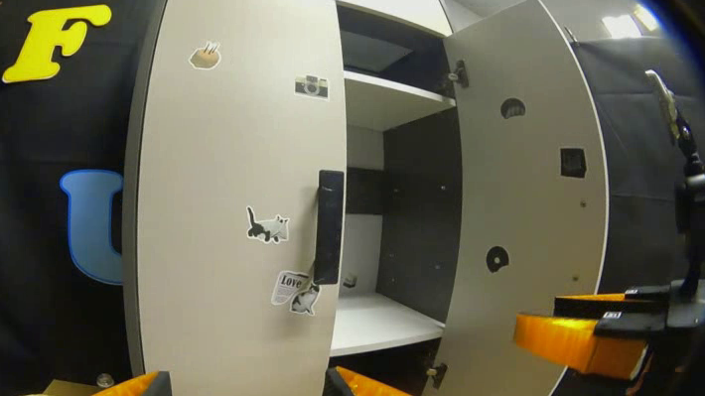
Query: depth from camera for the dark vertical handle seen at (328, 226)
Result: Maybe 0.360m.
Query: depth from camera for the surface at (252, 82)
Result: Maybe 0.362m.
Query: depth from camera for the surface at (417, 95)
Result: Maybe 0.524m.
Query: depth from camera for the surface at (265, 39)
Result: Maybe 0.375m.
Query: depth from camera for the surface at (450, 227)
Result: Maybe 0.566m.
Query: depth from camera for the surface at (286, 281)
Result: Maybe 0.367m.
